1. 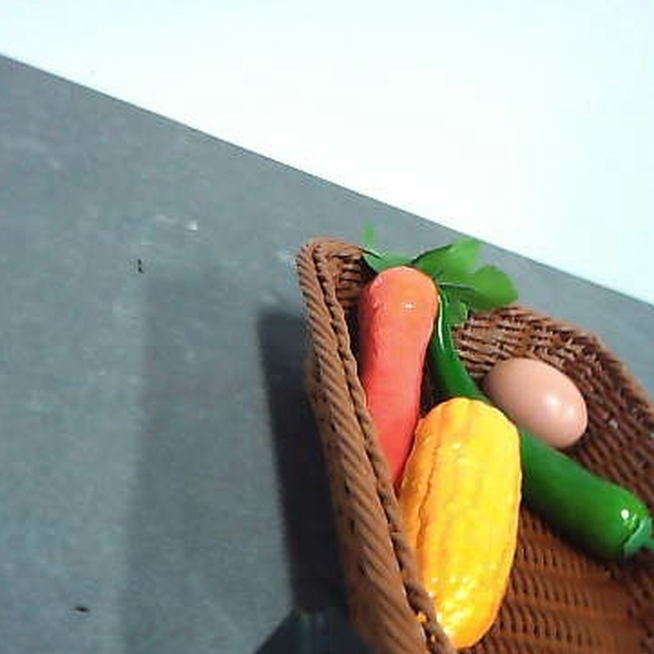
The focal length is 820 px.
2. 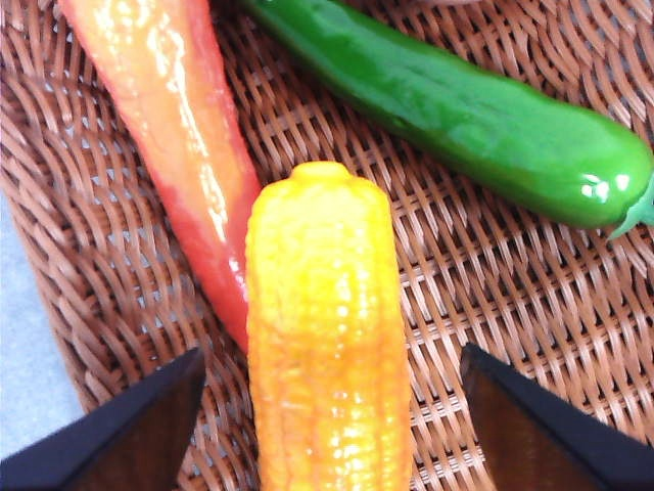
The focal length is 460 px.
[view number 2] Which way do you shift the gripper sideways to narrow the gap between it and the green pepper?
right
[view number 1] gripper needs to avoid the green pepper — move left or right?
left
